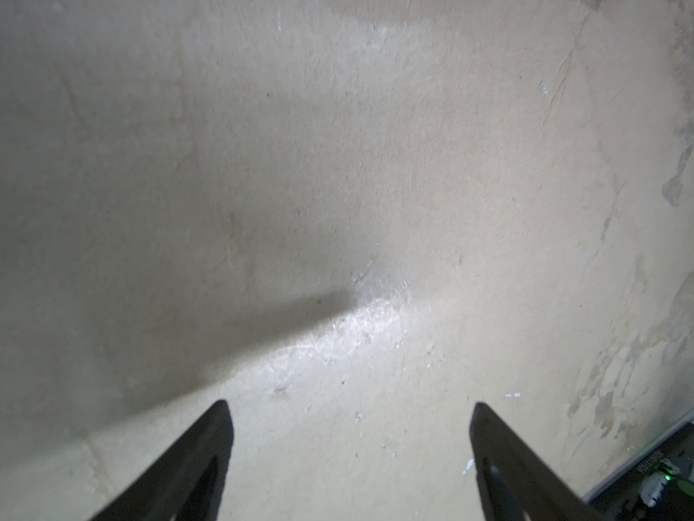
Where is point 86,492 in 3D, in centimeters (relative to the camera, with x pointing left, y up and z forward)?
(8.7, -7.3, 10.4)

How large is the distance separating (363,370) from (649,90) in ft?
0.757

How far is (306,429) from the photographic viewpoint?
129 millimetres

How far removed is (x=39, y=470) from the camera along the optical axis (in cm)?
9.8

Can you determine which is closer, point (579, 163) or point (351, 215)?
point (351, 215)

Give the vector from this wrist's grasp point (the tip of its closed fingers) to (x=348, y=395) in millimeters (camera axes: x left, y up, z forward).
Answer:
(5, -8, 37)

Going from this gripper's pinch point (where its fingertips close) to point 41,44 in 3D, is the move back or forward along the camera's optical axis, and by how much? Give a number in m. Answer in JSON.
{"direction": "back", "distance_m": 0.019}

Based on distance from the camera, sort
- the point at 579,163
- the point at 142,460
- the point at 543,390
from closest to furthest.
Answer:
the point at 142,460 → the point at 579,163 → the point at 543,390

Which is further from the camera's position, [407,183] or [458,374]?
[458,374]

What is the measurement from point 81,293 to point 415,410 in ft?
0.472

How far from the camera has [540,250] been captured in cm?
15.9

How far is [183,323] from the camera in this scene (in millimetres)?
103

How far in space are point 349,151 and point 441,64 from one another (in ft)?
0.172

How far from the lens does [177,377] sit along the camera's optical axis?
10.6cm

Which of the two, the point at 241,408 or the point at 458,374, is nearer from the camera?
the point at 241,408

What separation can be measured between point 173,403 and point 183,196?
0.224 ft

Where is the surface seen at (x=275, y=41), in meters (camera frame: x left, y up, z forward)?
(0.023, 0.066, 0.093)

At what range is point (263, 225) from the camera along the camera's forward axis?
10.5cm

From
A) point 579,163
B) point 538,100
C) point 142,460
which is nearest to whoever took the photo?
point 142,460

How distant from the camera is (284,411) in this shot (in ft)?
0.405

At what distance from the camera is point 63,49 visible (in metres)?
0.078

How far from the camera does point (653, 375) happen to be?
0.816 ft

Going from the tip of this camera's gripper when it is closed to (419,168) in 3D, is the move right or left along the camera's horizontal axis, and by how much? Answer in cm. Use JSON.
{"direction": "right", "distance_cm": 2.5}

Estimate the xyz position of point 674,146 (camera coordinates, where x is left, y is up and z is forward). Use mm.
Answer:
(-228, 74, 187)

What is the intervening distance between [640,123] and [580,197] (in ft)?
0.211

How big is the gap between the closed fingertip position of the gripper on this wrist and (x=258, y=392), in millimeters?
46

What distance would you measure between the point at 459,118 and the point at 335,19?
0.201ft
